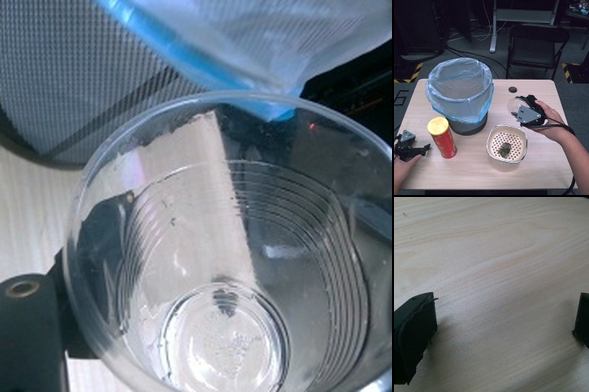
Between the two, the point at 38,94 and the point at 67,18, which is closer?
the point at 67,18

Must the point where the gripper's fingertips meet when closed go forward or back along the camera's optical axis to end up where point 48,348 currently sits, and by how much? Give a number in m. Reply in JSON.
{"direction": "back", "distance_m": 0.059}

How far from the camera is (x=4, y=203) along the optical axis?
264 millimetres

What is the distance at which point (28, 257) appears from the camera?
0.871ft

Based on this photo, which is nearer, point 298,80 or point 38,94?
point 298,80

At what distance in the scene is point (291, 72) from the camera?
0.196m

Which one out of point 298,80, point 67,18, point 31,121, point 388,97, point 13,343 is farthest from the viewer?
point 388,97

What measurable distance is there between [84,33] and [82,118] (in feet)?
0.207

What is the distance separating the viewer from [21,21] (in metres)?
0.200

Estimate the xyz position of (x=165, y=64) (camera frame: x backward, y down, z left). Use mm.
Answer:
(-193, -72, 16)

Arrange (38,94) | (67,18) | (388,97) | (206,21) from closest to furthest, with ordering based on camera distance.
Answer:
(206,21)
(67,18)
(38,94)
(388,97)

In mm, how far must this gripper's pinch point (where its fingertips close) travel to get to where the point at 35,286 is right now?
61

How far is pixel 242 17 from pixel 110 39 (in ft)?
0.235

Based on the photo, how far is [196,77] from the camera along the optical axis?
0.181m

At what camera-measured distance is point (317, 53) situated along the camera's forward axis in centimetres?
18.9

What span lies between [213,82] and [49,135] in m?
0.138

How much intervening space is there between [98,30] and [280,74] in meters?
0.099

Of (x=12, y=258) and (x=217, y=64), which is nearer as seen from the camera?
(x=217, y=64)

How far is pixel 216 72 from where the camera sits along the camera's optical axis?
0.182 metres

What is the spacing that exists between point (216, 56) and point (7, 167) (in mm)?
192

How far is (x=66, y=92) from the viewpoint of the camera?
22.3cm

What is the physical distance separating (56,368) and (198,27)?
154mm

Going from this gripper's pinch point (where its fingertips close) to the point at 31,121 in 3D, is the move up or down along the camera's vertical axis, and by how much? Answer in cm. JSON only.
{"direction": "up", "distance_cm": 6.0}

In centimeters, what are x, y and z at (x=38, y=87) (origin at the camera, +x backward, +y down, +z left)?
(-22.7, -6.9, 10.0)

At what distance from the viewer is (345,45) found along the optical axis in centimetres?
18.5

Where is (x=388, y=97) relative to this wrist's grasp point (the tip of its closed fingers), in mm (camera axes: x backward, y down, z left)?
(-1757, -534, -1014)

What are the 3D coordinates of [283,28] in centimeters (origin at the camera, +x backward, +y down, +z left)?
(-16.7, -7.9, -4.1)
